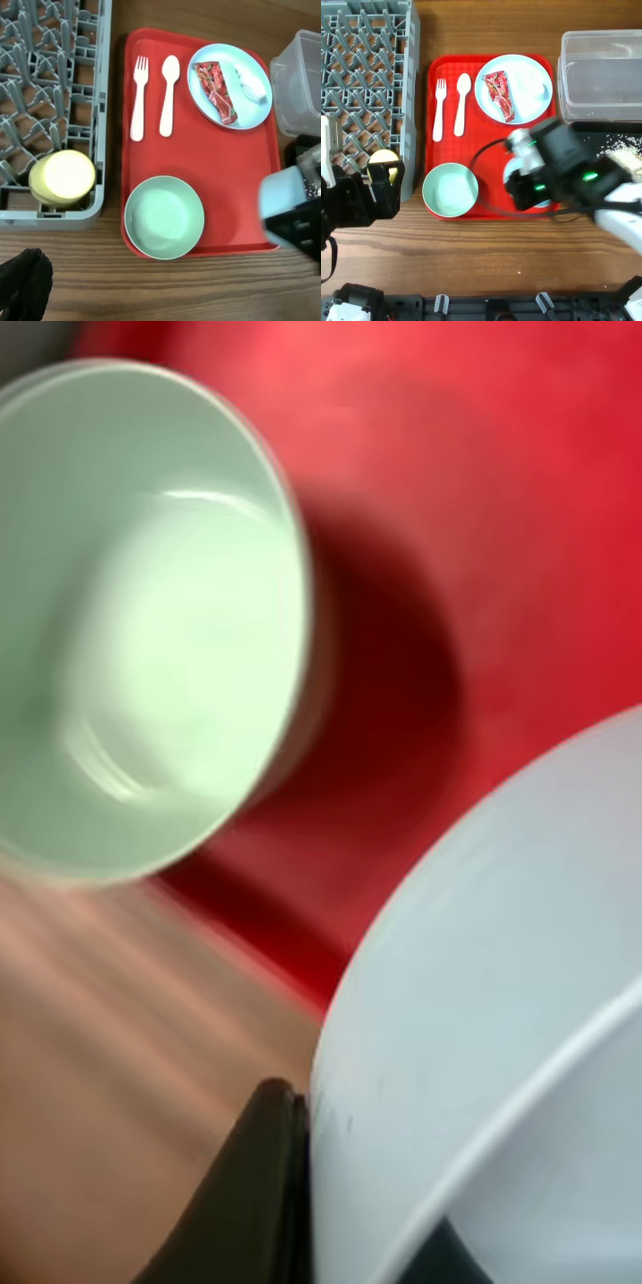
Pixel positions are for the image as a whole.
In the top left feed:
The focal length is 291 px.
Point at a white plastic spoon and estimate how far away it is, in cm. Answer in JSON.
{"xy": [169, 82], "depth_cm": 52.4}
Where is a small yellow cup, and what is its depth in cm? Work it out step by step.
Location: (63, 175)
Edge pixels: (32, 194), (93, 163)
Apparent size = √((93 − 32)² + (194 − 163)²) = 68 px
True size ≈ 7.8 cm
Distance = focal length × true size / apparent size = 291 × 7.8 / 68 = 33.4 cm
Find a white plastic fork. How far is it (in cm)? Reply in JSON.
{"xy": [137, 98], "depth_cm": 49.3}
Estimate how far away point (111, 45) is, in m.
0.518
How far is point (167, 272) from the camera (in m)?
0.444
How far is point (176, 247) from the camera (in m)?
0.433
